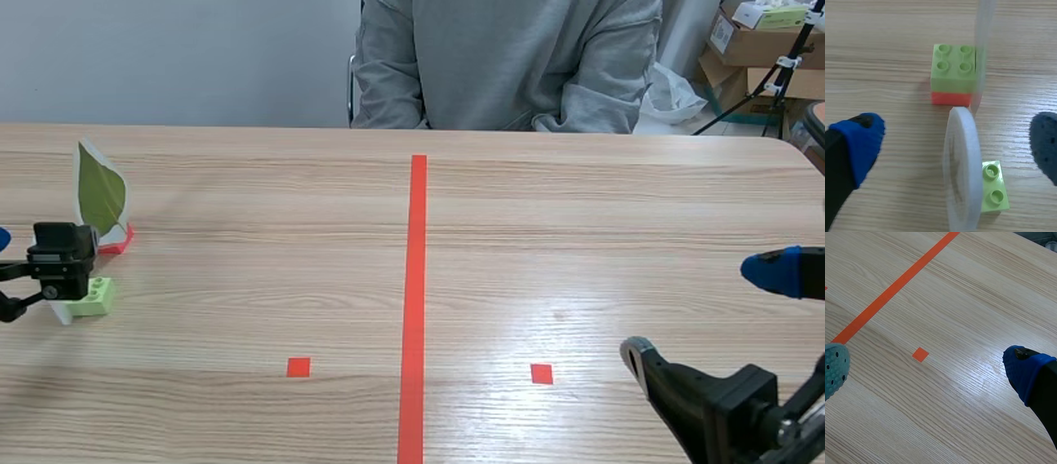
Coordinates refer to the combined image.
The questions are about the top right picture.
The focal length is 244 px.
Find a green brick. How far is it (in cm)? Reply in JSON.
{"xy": [995, 188], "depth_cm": 15.4}
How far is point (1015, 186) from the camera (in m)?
0.18
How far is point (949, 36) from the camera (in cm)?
24.2
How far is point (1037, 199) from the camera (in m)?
0.17
